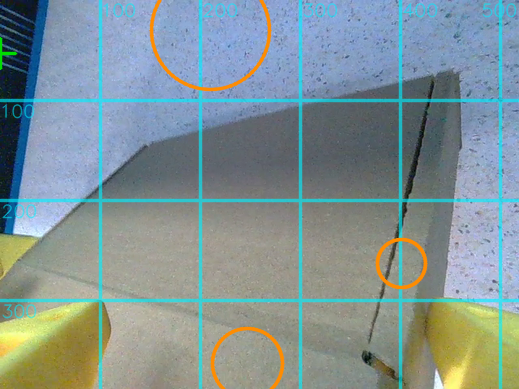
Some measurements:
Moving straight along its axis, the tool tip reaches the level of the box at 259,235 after 2.2 inches.
